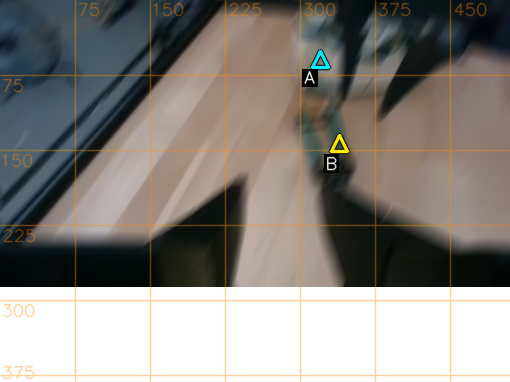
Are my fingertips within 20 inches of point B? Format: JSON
{"answer": true}
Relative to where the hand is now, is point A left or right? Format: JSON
{"answer": "right"}
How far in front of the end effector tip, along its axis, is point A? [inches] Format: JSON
{"answer_in": 10.6}
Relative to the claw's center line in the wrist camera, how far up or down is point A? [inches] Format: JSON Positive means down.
{"down_in": -1.8}
